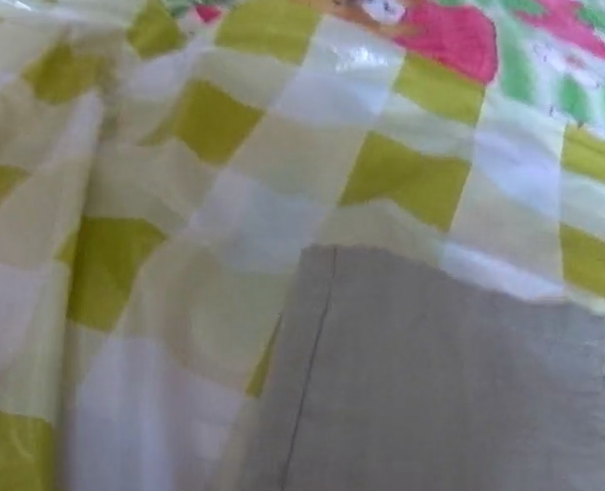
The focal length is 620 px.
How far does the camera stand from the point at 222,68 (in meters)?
0.355

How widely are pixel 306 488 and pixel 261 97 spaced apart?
0.781 ft

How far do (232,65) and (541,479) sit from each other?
0.284 m

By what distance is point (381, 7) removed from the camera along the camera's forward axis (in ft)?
1.598

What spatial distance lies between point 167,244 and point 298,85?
0.497 ft

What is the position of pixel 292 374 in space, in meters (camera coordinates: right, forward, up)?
(-0.003, 0.188, -0.040)

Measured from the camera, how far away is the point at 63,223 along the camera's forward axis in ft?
0.771

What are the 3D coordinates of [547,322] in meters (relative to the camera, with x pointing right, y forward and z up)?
(0.098, 0.235, -0.028)

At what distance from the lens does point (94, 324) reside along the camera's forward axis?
0.204 meters

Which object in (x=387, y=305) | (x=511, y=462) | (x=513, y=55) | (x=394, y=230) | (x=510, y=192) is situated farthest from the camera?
(x=513, y=55)

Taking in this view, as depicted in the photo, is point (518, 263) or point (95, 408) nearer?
point (95, 408)

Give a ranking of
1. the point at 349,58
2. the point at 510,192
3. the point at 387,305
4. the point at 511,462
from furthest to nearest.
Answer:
1. the point at 349,58
2. the point at 510,192
3. the point at 387,305
4. the point at 511,462

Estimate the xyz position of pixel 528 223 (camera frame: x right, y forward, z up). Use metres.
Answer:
(0.113, 0.299, 0.014)

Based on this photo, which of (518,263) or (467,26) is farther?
(467,26)

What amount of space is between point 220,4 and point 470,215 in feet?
0.911

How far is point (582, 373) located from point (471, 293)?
0.171ft

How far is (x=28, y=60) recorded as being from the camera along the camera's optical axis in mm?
329

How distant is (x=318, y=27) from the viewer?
0.382 meters

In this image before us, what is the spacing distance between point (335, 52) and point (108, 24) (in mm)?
151

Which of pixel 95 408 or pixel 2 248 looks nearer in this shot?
pixel 95 408

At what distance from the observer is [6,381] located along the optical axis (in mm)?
180

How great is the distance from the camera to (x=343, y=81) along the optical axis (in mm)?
360

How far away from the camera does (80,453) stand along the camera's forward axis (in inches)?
6.61
